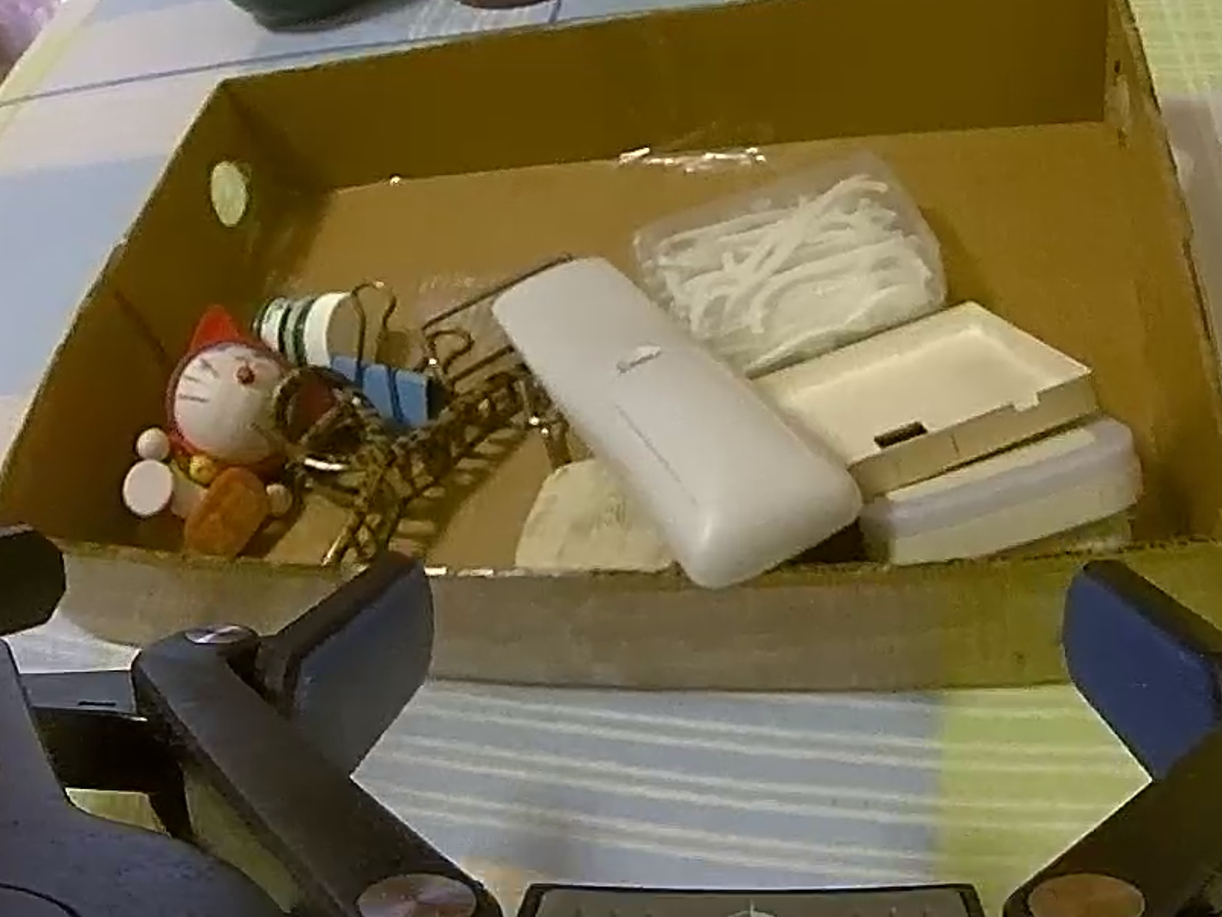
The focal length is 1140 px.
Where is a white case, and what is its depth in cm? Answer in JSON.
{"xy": [722, 474], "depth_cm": 22.8}
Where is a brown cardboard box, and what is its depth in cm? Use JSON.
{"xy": [435, 172], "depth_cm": 43.5}
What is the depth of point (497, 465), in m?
0.335
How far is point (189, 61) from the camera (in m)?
0.554
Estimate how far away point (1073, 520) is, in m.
0.233
